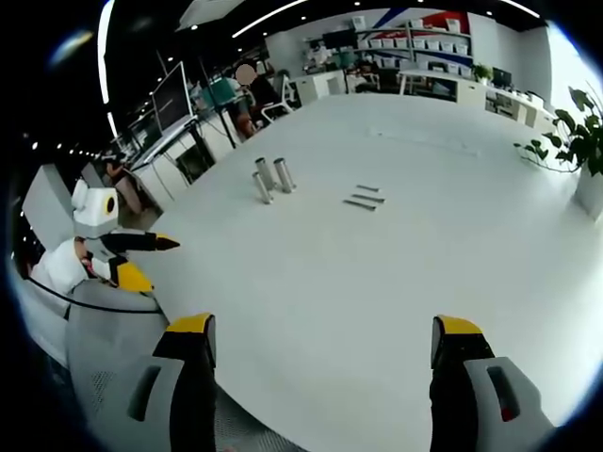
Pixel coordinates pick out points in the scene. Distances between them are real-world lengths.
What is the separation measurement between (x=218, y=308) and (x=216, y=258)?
90 mm

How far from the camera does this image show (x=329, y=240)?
0.26m

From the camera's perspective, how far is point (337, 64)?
3033 mm

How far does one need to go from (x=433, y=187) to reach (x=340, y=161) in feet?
0.64

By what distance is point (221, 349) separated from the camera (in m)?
0.19

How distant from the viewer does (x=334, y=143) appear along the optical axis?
461mm

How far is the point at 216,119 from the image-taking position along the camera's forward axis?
5.531 feet

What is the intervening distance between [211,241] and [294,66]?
531.2 centimetres

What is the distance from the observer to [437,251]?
210mm

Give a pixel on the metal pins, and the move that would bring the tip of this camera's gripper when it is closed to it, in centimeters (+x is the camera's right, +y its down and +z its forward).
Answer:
(285, 175), offset (-5.4, -15.6, 20.8)

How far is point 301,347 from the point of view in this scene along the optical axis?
17.8 cm

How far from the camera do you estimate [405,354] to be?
14.7 cm

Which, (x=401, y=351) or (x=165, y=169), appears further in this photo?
(x=165, y=169)

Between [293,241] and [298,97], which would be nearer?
[293,241]

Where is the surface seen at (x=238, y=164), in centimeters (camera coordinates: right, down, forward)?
(-21.4, -18.9, 52.0)

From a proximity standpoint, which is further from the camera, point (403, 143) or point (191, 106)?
point (191, 106)

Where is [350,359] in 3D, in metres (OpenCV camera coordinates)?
(0.035, 0.122, 0.159)

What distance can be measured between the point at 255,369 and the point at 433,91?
16.738 feet
